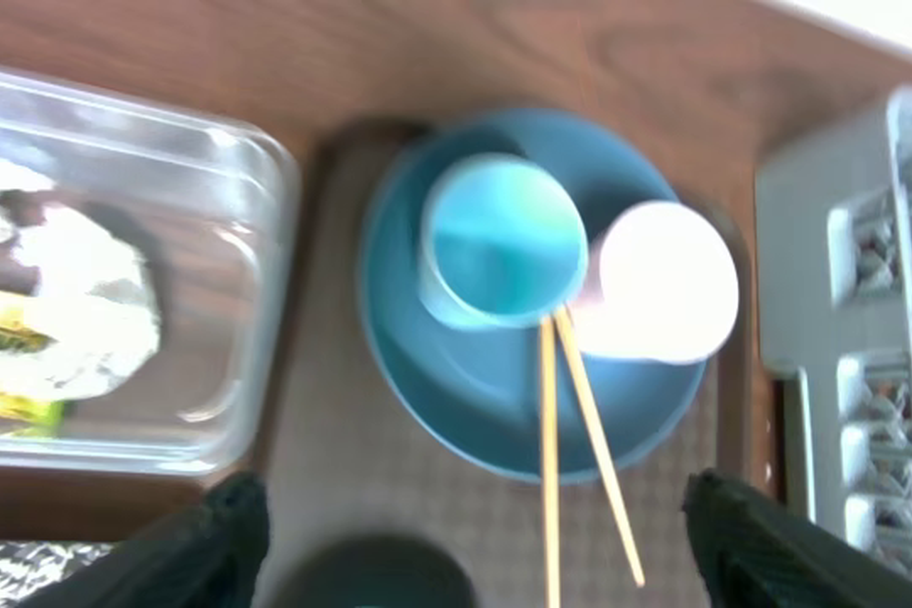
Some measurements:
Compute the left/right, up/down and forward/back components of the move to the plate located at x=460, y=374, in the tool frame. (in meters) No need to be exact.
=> Left 0.01 m; down 0.10 m; forward 0.20 m
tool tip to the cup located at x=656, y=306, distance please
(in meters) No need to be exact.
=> 0.19 m
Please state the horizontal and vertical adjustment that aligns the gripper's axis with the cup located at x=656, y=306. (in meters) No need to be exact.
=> Right 0.09 m; down 0.04 m
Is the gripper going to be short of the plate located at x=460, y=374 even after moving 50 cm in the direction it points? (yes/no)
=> No
